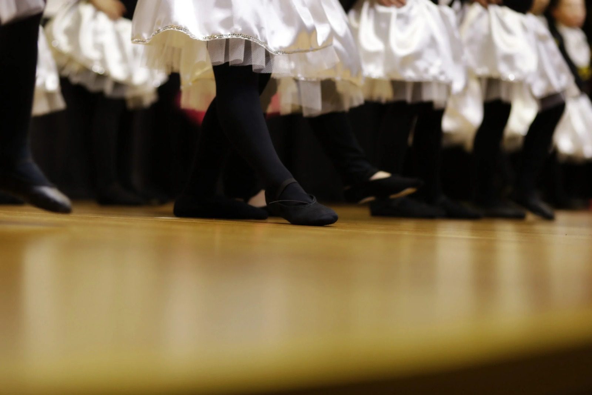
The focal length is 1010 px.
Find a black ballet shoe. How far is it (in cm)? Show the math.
Location: (215, 209)
Edges: (175, 205), (266, 212)
Size in pixels = √((266 - 175)² + (212 - 205)²) = 91 px
Real size ≈ 19.0 cm
Distance = focal length × real size / size in pixels = 1010 × 19.0 / 91 = 210.9 cm
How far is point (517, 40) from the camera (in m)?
2.902
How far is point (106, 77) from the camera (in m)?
3.037
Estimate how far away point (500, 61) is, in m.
2.875
